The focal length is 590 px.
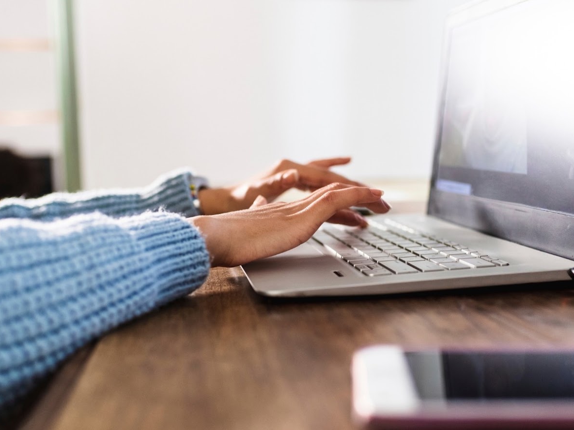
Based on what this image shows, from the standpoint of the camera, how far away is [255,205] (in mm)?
653

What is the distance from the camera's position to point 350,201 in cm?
58

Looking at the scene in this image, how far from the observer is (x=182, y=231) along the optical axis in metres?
0.49

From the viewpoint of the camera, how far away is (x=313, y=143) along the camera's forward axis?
249 centimetres

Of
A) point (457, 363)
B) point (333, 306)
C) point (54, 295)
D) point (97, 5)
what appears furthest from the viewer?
point (97, 5)

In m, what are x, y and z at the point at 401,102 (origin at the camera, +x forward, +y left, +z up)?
(2.48, -0.48, 0.48)

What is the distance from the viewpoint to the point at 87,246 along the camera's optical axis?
399 mm

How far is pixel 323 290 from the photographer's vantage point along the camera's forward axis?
17.9 inches

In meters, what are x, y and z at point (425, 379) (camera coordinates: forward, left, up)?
(0.24, -0.06, -0.07)

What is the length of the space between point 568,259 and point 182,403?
16.0 inches

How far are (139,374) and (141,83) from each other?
7.32 ft

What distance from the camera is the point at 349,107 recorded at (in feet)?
8.12

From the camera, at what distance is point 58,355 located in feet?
1.19

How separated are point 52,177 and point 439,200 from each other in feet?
8.42

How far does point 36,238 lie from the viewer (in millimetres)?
380

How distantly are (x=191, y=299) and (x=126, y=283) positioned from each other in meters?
0.08

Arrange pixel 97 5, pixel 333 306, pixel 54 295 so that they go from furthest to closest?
pixel 97 5 > pixel 333 306 > pixel 54 295

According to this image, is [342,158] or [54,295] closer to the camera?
[54,295]

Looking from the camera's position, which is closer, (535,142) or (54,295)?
(54,295)

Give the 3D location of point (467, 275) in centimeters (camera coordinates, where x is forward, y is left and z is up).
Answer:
(48, -15, -5)

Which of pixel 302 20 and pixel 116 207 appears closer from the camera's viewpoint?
pixel 116 207

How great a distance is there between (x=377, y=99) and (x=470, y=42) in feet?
5.63

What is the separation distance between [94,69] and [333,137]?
40.0 inches
